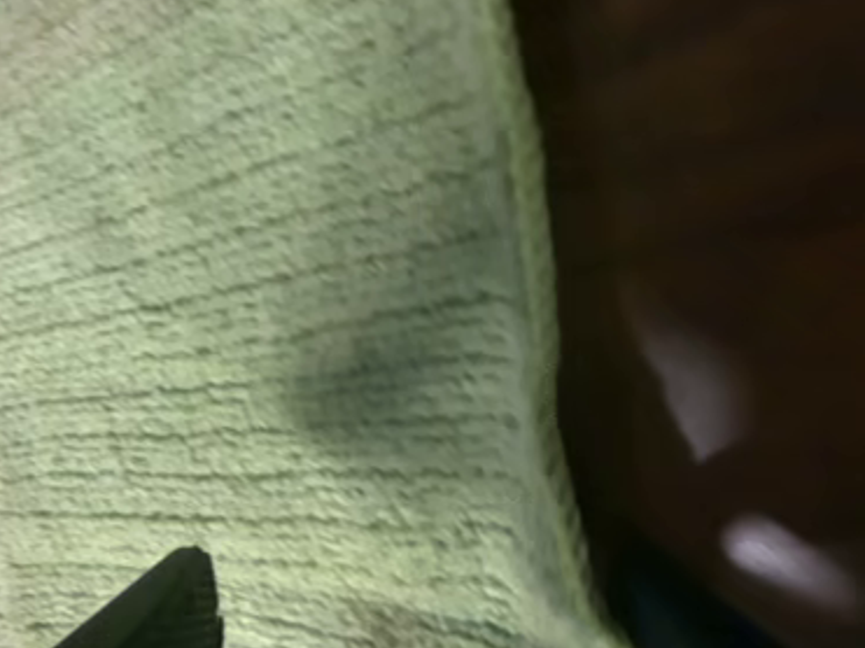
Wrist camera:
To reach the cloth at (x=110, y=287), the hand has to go left.
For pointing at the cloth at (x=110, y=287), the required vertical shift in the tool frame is up.
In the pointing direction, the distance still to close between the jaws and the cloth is 43 millimeters.
